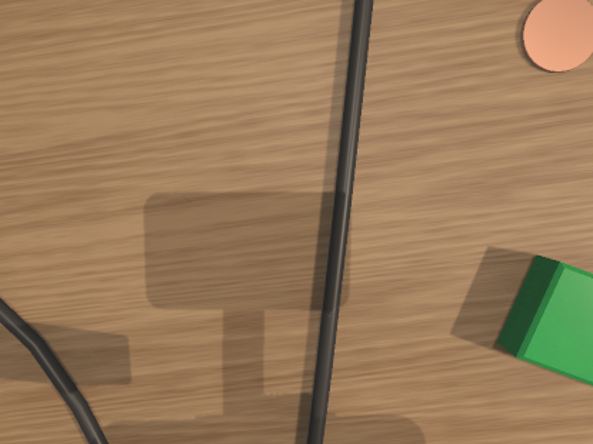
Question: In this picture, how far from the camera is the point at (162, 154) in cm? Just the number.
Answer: 18.0

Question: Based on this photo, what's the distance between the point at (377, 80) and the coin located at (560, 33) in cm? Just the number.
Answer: 6.0

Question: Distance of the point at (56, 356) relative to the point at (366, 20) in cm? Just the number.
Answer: 16.2

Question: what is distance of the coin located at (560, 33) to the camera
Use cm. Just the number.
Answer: 17.6

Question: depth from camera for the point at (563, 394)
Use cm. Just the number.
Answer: 18.7

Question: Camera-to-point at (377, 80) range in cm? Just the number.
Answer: 17.9

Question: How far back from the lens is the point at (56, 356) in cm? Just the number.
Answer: 18.6

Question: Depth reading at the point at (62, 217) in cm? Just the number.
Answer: 18.2

